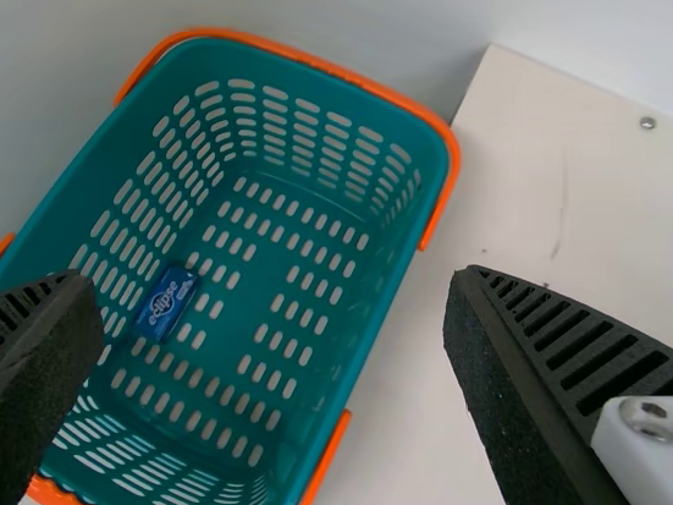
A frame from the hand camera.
> From the basket at pixel <251, 164>, how far is the small blue rectangular box at pixel <172, 292>?
roughly 17.8 cm
> Please check if the small blue rectangular box's width goes beyond 2 cm. True or false?
true
> What is the longest dimension of the small blue rectangular box?
7.9 cm, roughly.
